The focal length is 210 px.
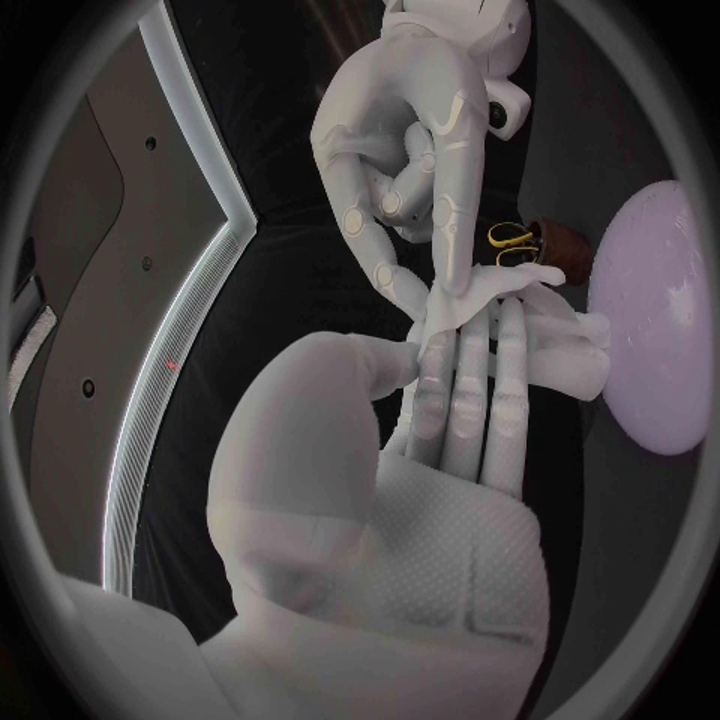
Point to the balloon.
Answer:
(660, 315)

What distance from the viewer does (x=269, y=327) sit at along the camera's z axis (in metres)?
0.813

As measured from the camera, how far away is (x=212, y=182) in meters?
0.849

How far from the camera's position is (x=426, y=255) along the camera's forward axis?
0.753m

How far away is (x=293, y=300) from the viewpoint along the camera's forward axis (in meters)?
0.828

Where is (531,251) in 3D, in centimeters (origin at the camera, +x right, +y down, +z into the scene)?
(28.8, -15.1, 25.7)

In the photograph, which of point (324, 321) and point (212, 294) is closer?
point (324, 321)

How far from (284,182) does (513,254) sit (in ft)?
4.117

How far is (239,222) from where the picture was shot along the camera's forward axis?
3.616 feet

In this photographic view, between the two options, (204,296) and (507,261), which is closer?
(507,261)

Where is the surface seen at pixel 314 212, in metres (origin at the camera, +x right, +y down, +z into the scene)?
(-0.284, -0.704, 1.059)

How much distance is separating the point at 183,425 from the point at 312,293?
84.0cm

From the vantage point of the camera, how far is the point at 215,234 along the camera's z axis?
0.990 metres

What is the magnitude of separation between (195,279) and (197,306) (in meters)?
0.132

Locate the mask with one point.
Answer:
(488, 293)

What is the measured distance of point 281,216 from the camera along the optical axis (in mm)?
1165

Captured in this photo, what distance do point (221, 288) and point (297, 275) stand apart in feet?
2.058

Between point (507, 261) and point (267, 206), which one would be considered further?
point (267, 206)

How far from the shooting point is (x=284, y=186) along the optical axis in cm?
102.1
